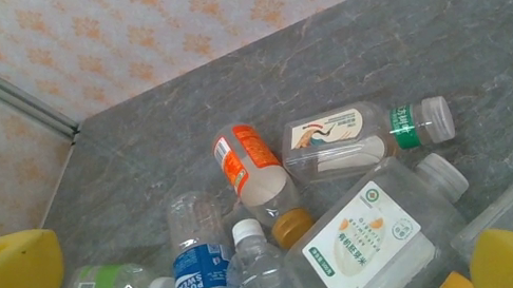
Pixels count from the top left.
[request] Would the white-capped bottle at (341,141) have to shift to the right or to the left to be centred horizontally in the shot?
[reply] left
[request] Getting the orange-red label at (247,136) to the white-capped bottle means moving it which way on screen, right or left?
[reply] right
